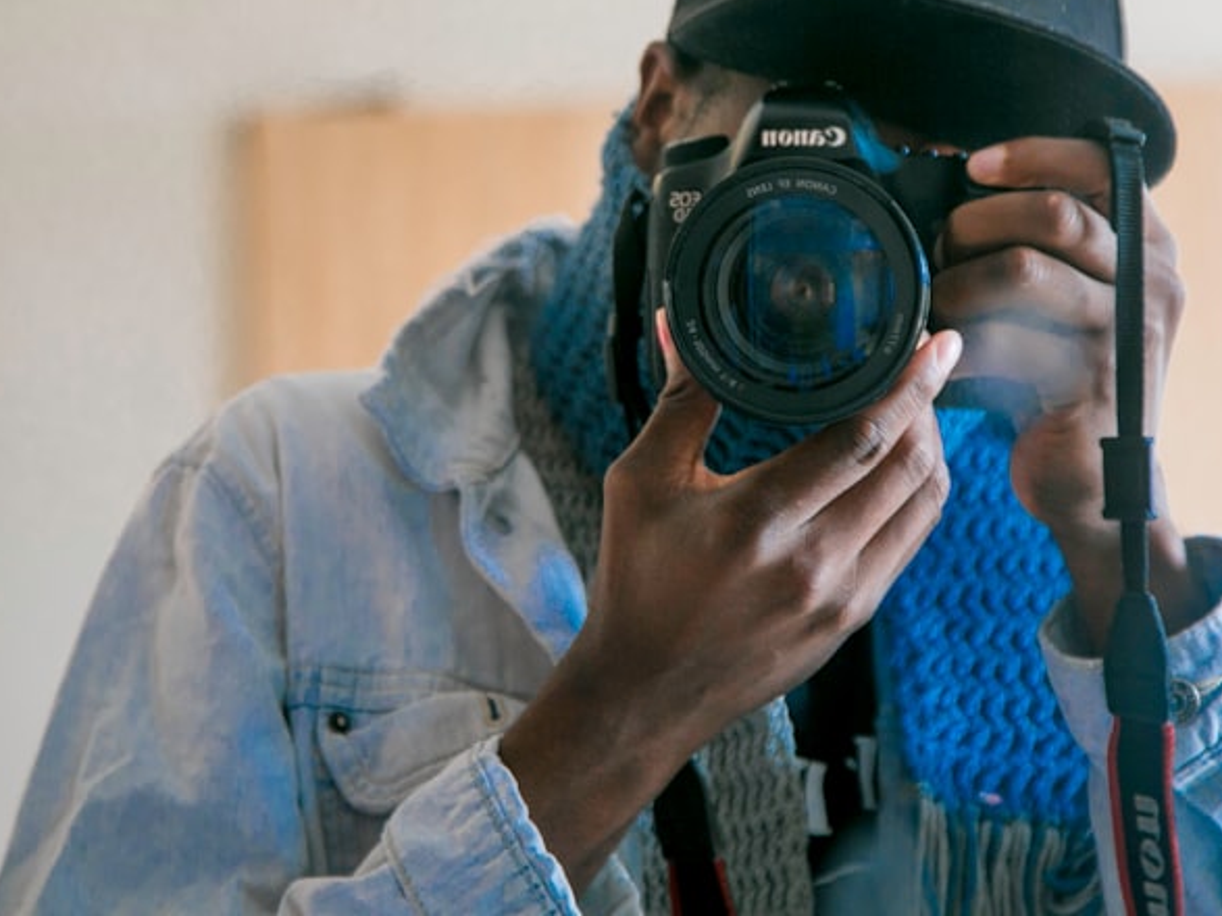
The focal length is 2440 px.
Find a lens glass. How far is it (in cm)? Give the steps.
Position in the image: (802, 292)
Edge pixels: (787, 196), (817, 386)
Size in pixels = √((817 - 787)² + (386 - 196)²) = 192 px
True size ≈ 6.3 cm
Depth = focal length × true size / size in pixels = 2440 × 6.3 / 192 = 80.1 cm
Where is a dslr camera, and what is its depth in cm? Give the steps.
Position in the image: (796, 255)
Edge pixels: (729, 404), (862, 113)
Size in pixels = √((862 - 729)² + (404 - 113)²) = 320 px
True size ≈ 10.5 cm
Depth = focal length × true size / size in pixels = 2440 × 10.5 / 320 = 80.1 cm
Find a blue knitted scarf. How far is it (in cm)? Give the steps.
Position in the image: (931, 602)
Edge pixels: (569, 252), (1081, 821)
Size in pixels = √((1081 - 569)² + (821 - 252)²) = 765 px
True size ≈ 28.7 cm
Depth = focal length × true size / size in pixels = 2440 × 28.7 / 765 = 91.5 cm
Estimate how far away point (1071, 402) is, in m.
0.854
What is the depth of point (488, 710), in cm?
88.4
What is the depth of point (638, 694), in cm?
77.3
